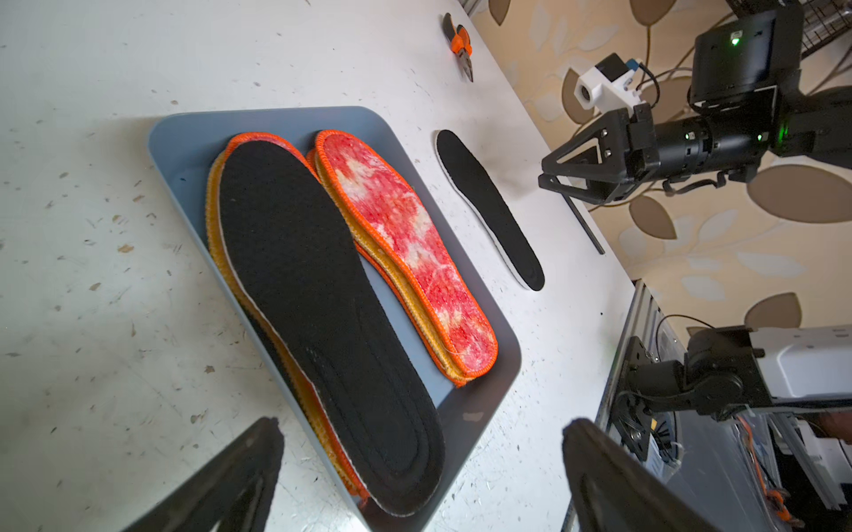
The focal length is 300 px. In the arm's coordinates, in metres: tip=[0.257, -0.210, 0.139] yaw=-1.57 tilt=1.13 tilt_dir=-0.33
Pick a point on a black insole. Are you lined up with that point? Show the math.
Black insole: pixel (288, 237)
Going straight down, the gripper lands at: (324, 444)
Offset right in the image: about -0.047 m
Offset up in the image: about 0.106 m
Image right, in the arm's axes = (cos(yaw), sin(yaw)) = (cos(-1.57), sin(-1.57)) = (0.001, -1.000)
Image up, in the arm's axes = (-sin(yaw), cos(yaw)) = (1.000, 0.001)
Move = offset right * image right + offset up * image up = -0.047 * (0.001, -1.000) + 0.106 * (1.000, 0.001) = (0.106, 0.047) m
Target = tip + move = (0.257, -0.210) + (0.106, 0.047) = (0.363, -0.163) m
Distance to move = sqrt(0.106^2 + 0.047^2) = 0.116 m
Lined up (within 0.02 m)? 0.116 >= 0.02, so no
